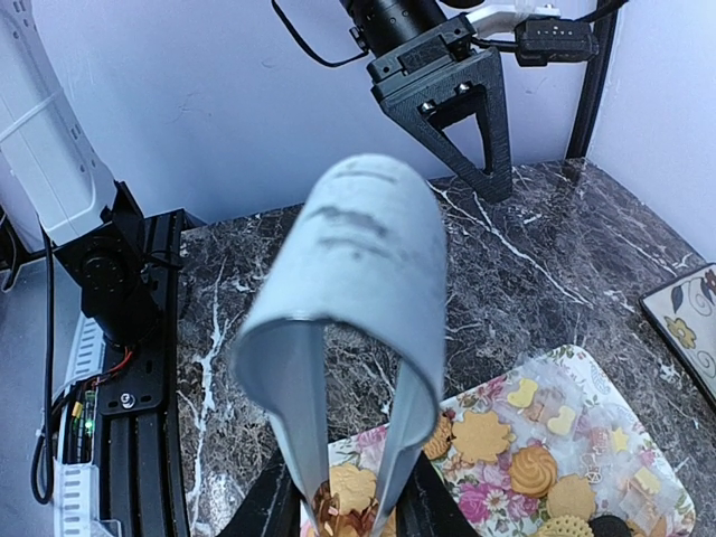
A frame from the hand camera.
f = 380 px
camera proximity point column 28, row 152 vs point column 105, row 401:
Point column 28, row 152.
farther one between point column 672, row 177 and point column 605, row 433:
Point column 672, row 177.
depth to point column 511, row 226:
0.461 meters.
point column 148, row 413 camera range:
0.289 meters.
